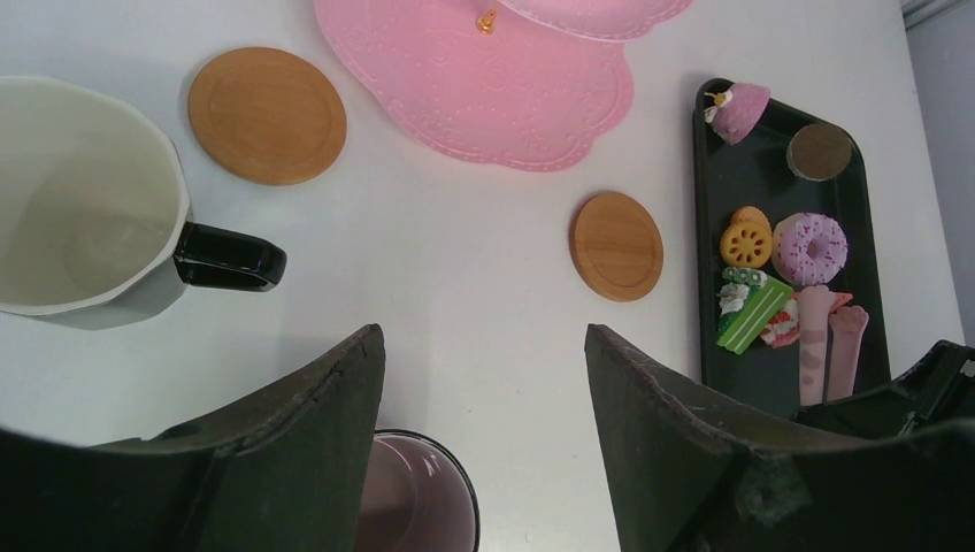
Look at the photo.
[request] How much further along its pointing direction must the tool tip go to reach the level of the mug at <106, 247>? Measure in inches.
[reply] 3.6 inches
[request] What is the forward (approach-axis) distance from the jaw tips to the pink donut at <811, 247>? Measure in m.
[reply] 0.235 meters
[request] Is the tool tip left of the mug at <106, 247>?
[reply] no
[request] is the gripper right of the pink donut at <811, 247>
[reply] no
